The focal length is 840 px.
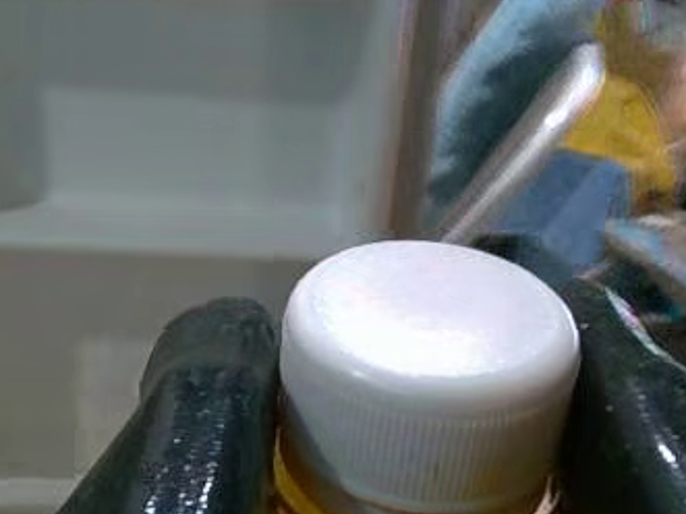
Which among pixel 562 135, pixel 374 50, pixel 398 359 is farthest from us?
pixel 562 135

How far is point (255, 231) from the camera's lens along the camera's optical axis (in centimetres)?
61.4

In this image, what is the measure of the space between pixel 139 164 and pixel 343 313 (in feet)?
1.859

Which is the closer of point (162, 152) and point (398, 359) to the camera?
point (398, 359)

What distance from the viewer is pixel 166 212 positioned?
624 mm

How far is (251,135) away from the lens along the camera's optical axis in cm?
61.8

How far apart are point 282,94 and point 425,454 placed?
553 mm

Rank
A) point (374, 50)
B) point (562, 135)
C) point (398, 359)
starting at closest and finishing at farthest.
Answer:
point (398, 359) < point (374, 50) < point (562, 135)

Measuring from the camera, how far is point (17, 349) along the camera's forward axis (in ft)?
2.230

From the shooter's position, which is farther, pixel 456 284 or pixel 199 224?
pixel 199 224

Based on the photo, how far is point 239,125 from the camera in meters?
0.614

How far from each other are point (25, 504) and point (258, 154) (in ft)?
1.104

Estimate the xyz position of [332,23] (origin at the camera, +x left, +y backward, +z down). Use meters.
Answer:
(0.007, -0.576, -0.158)

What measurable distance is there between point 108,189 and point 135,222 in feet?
0.117

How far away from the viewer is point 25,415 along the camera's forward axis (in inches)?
28.03

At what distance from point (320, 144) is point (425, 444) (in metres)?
0.563

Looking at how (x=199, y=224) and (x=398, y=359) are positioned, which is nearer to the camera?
(x=398, y=359)

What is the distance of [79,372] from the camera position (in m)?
0.708

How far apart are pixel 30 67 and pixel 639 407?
58.2 cm

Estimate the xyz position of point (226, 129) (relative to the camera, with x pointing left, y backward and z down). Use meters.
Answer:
(0.085, -0.614, -0.092)

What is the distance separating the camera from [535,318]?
3.05 inches

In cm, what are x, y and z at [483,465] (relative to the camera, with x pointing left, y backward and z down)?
(-1.2, -7.2, 1.8)

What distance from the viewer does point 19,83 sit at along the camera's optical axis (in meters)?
0.584
